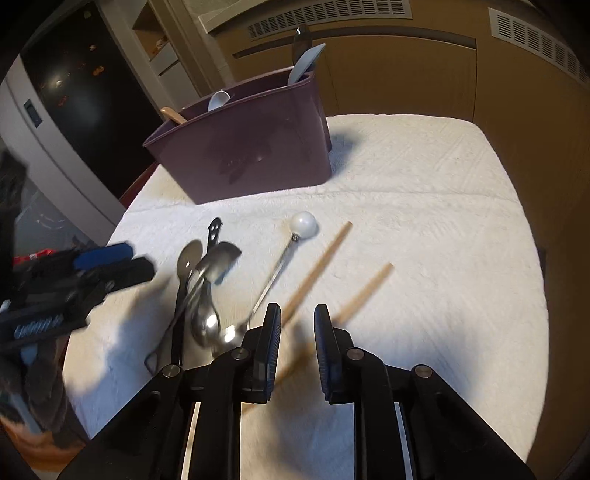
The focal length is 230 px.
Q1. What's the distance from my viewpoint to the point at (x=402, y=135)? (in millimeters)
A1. approximately 228 mm

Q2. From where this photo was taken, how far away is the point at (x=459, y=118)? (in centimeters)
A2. approximately 40.4 cm

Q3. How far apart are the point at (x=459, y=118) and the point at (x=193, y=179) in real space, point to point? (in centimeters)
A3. approximately 63.3 cm

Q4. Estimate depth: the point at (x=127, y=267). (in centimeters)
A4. approximately 11.7 cm

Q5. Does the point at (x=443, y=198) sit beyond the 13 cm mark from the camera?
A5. yep

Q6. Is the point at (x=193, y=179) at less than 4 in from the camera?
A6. nope

